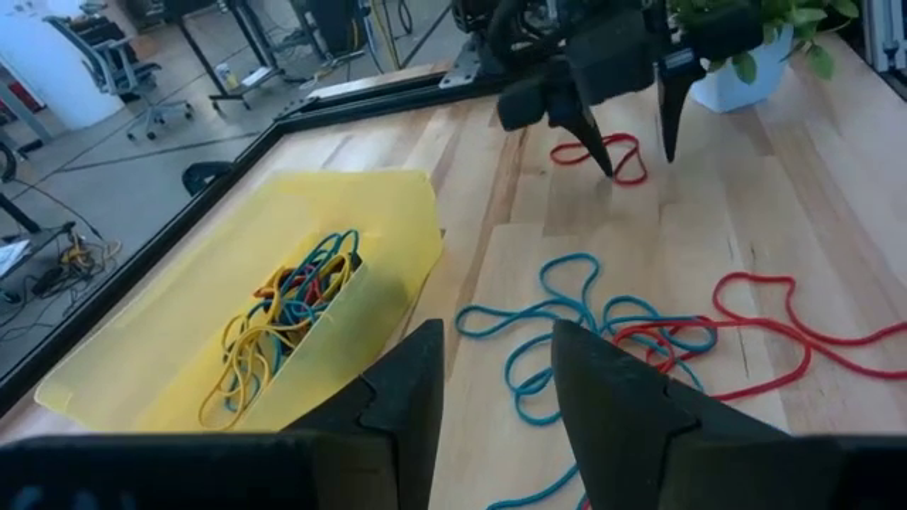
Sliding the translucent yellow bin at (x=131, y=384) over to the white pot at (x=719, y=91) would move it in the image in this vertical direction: up.
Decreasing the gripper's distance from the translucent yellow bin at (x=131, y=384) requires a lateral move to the left.
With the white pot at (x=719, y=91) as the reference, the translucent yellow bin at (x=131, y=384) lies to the left in the picture.
